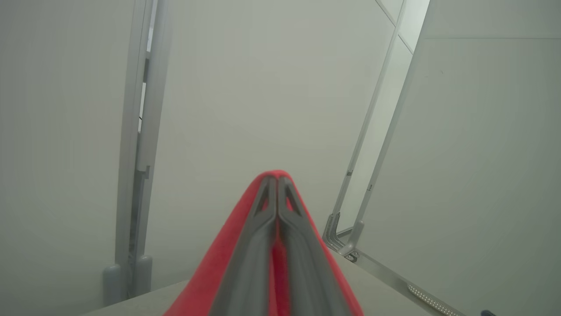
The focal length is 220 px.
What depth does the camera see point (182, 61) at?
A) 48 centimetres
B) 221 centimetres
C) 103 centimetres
A
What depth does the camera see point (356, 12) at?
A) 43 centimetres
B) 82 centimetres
B
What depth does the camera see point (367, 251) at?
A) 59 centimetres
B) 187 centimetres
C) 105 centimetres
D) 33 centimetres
C
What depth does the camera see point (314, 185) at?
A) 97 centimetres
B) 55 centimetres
A
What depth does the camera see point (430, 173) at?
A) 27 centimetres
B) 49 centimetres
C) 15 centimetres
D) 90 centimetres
D
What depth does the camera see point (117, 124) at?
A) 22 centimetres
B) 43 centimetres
B
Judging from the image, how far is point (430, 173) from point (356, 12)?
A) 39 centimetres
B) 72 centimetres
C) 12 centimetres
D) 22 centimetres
B
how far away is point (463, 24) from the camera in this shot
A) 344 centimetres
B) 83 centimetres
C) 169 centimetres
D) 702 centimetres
B
